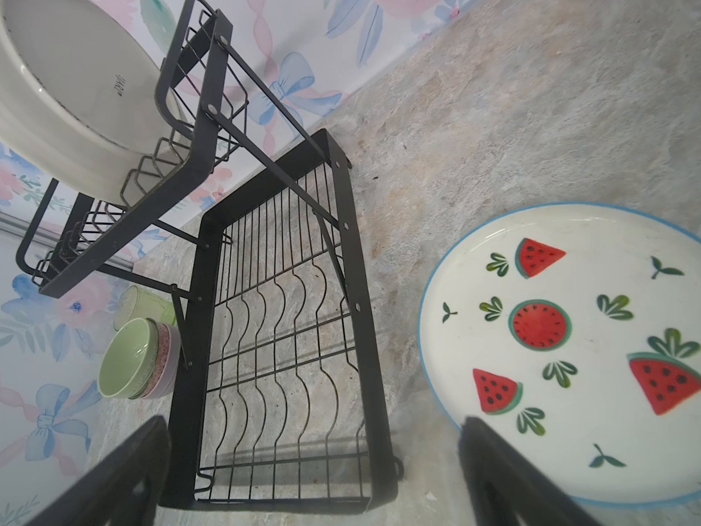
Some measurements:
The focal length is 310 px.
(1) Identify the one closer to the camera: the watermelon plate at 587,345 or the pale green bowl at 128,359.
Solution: The watermelon plate
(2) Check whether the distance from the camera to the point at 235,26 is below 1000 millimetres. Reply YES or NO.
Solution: YES
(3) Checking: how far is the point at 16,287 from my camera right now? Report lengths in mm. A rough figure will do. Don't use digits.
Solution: Six hundred twenty-five millimetres
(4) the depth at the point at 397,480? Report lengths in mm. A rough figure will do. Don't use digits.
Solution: Two hundred eighty-eight millimetres
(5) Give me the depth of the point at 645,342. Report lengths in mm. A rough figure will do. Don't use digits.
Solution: Two hundred thirty-seven millimetres
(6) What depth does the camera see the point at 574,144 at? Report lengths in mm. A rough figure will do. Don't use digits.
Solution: Three hundred sixteen millimetres
